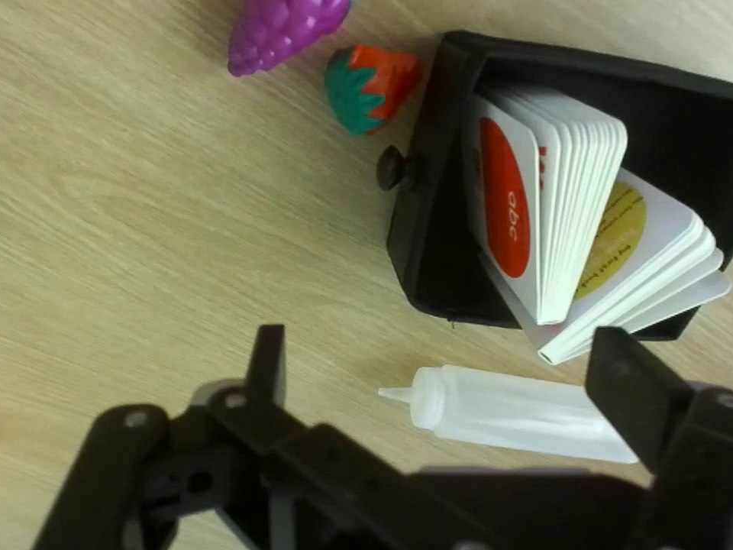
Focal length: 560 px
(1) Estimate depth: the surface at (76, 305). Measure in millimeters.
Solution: Around 364 mm.
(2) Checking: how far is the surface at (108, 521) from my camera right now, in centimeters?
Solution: Around 8.0 cm.
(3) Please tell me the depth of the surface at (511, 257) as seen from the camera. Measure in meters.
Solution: Around 0.279 m.
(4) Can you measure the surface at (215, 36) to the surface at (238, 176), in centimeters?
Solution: Around 7.7 cm.
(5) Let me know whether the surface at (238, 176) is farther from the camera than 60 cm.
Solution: No.
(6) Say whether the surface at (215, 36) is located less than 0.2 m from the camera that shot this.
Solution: No.
